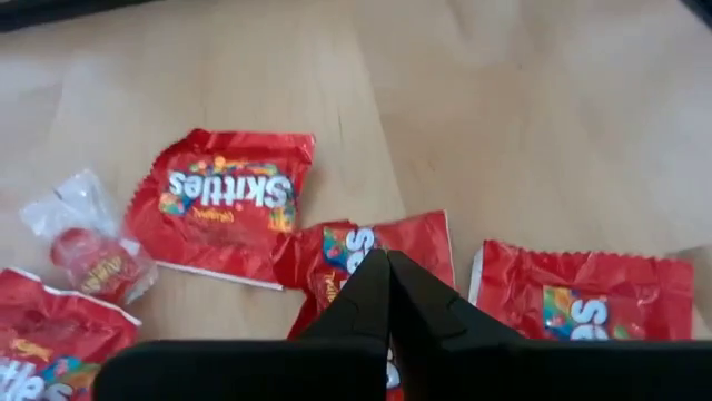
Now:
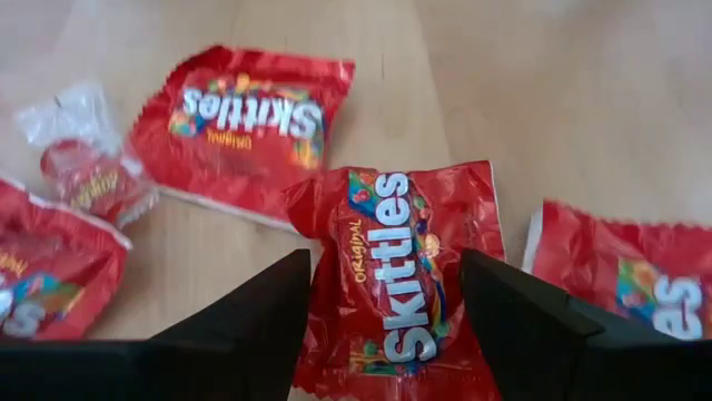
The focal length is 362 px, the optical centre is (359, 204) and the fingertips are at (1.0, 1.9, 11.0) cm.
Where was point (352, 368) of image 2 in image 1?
out of view
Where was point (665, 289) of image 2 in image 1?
[580, 308]
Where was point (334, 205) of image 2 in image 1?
[311, 260]
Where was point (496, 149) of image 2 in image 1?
[446, 197]
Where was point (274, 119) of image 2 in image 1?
[250, 193]
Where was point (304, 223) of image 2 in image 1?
[287, 277]
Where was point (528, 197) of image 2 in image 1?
[475, 239]
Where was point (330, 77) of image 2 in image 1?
[295, 149]
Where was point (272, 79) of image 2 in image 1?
[245, 157]
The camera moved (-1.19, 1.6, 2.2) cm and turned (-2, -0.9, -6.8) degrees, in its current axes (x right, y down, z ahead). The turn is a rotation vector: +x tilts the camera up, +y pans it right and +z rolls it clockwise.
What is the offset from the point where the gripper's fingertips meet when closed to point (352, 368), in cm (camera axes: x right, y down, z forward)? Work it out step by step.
Same point in image 1: out of view, so can't triangulate
Depth ≈ 9.7 cm
Right of the camera = (x - centre x) · depth / focal length = (352 - 359) · 9.7 / 362 = -0.2 cm
Down from the camera = (y - centre y) · depth / focal length = (368 - 204) · 9.7 / 362 = 4.4 cm
Offset = (right, down, depth) - fingertips = (-0.2, 4.4, 9.7) - (1.0, 1.9, 11.0) = (-1.2, 2.5, -1.3) cm
Is that point where the fingertips would close? no
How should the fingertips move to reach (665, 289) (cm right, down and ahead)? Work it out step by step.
Same point in image 1: (580, 308)
Lens distortion: small
Corrected for the turn = (580, 308) rotated by (2, 0.9, 6.8) degrees = (572, 321)
Disparity in x = 572 - 665 = -93 px
Pixels from centre = 572 - 359 = 213 px
Depth = (focal length · move right - pixels from centre · move ahead) / disparity = (362 · (-1.19) - 213 · 2.2) / (-93) = (-430.78 - 468.6) / (-93) = -899.38 / (-93) = 9.7 cm
Right of the camera = (x - centre x) · depth / focal length = (665 - 359) · 9.7 / 362 = 8.2 cm
Down from the camera = (y - centre y) · depth / focal length = (289 - 204) · 9.7 / 362 = 2.3 cm
Offset = (right, down, depth) - fingertips = (8.2, 2.3, 9.7) - (1.0, 1.9, 11.0) = (7.2, 0.4, -1.3) cm
Is that point where the fingertips would close? no
